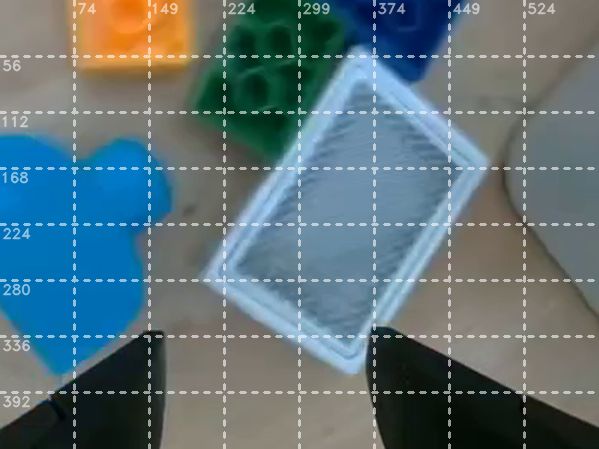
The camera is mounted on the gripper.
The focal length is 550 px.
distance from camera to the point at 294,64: 16.6 cm
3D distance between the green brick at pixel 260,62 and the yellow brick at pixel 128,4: 4.1 cm
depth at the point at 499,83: 22.2 cm
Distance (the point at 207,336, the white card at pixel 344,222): 6.1 cm
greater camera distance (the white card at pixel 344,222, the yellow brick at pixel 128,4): the white card
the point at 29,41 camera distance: 15.4 cm
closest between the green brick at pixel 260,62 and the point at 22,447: the point at 22,447
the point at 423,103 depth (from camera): 18.8 cm
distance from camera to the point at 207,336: 18.6 cm
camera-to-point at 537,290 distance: 24.1 cm
